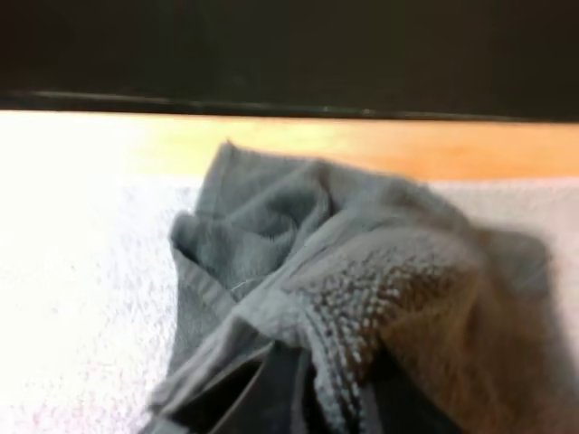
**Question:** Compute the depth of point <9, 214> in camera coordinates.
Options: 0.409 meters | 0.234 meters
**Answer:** 0.409 meters

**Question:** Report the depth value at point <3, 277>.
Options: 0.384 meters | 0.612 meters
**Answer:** 0.384 meters

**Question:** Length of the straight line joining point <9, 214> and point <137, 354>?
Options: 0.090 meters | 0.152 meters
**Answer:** 0.152 meters

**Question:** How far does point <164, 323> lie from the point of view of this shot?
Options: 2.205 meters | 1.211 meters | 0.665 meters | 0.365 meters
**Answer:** 0.365 meters

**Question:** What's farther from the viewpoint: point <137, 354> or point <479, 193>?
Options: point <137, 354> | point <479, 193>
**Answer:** point <479, 193>

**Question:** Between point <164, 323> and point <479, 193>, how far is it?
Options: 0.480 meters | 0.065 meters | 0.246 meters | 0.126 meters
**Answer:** 0.246 meters

